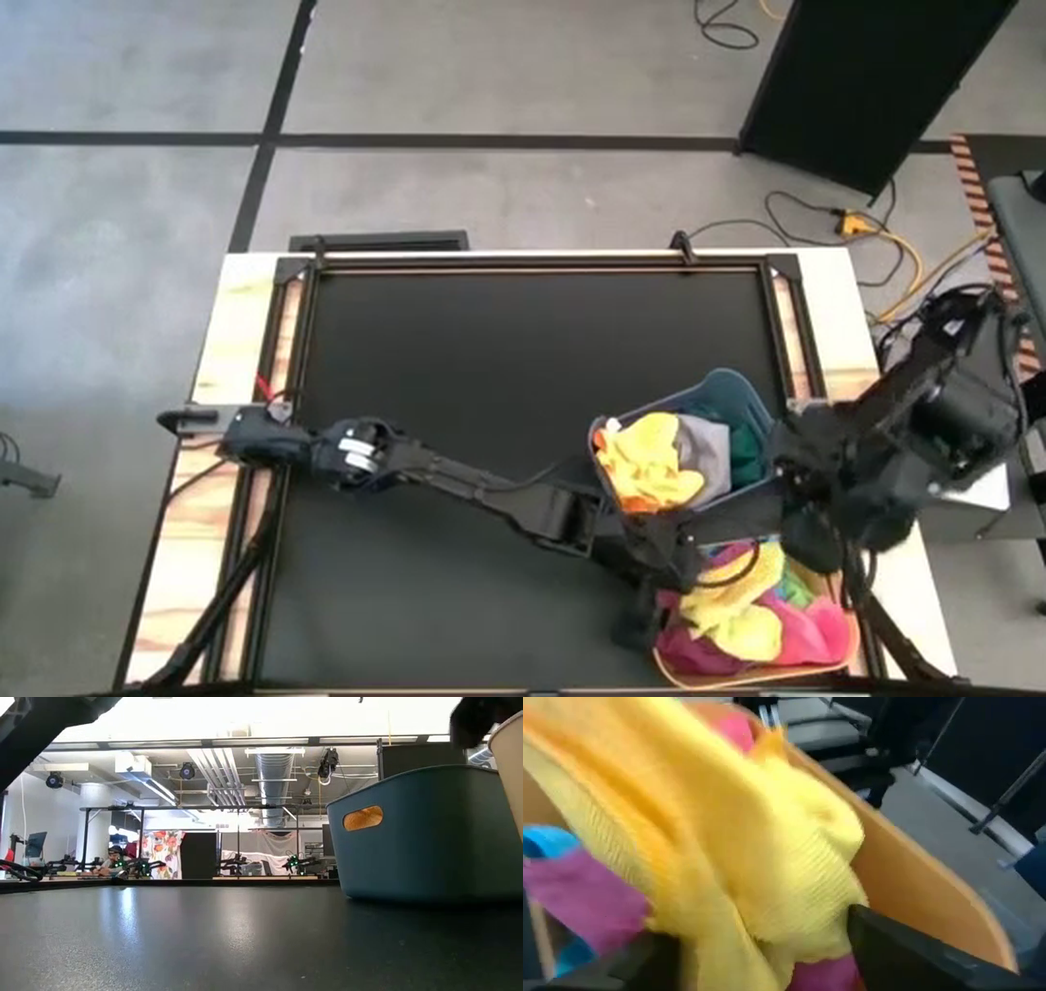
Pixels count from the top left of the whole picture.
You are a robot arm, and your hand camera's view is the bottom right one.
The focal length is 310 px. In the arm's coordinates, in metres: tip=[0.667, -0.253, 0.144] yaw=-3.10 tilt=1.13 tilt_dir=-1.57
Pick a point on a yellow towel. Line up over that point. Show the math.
Yellow towel: pixel (725, 851)
Where the gripper would land: (773, 916)
Gap right in the image ≈ -0.019 m
Gap up in the image ≈ 0.005 m
Image right, in the arm's axes = (cos(yaw), sin(yaw)) = (cos(-3.10), sin(-3.10)) = (-0.999, -0.042)
Image up, in the arm's axes = (-sin(yaw), cos(yaw)) = (0.042, -0.999)
Move = gap right × image right + gap up × image up = -0.019 × (-0.999, -0.042) + 0.005 × (0.042, -0.999) = (0.019, -0.004) m
New position = tip + move = (0.667, -0.253) + (0.019, -0.004) = (0.686, -0.257) m
Distance to move = √(0.019² + (-0.004)²) = 0.019 m
Lined up to begin with (within 0.02 m)? 0.019 < 0.02, so yes
